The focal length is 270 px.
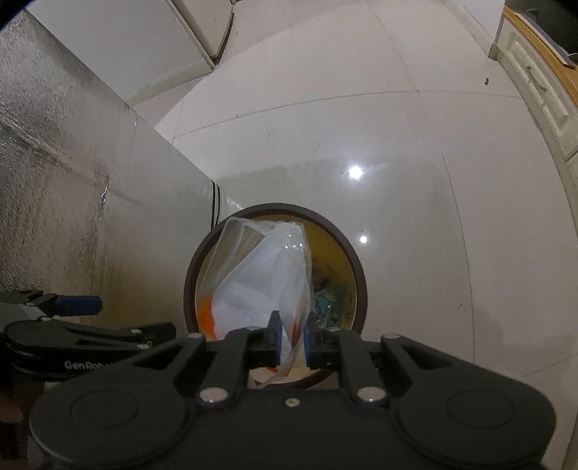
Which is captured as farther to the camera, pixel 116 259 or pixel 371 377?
pixel 116 259

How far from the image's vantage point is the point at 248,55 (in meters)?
0.82

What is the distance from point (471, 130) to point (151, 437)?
2.695 ft

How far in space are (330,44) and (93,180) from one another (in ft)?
2.88

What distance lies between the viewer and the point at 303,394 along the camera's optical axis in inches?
2.26

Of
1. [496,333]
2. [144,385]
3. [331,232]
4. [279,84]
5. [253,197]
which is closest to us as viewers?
[144,385]

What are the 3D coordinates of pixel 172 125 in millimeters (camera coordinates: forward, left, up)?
(822, 445, 452)

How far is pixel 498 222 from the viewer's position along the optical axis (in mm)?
509

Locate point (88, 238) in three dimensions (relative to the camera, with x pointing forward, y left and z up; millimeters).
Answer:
(278, 275, 16)

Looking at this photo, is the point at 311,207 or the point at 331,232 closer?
the point at 331,232

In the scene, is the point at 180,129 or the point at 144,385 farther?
the point at 180,129

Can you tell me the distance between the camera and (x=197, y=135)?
0.77 m

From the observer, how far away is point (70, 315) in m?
0.19

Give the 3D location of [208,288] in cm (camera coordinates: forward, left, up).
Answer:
(39.1, 13.2, -5.7)

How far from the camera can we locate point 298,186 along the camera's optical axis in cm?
64.9

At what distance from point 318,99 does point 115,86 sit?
878mm

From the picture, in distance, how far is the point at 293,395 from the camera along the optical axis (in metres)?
0.06

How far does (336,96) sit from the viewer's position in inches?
26.90

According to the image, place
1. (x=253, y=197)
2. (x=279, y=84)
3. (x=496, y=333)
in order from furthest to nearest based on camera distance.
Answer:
(x=279, y=84)
(x=253, y=197)
(x=496, y=333)

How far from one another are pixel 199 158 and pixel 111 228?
1.614ft

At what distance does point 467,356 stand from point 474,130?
581mm

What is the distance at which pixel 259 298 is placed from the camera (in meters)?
0.14
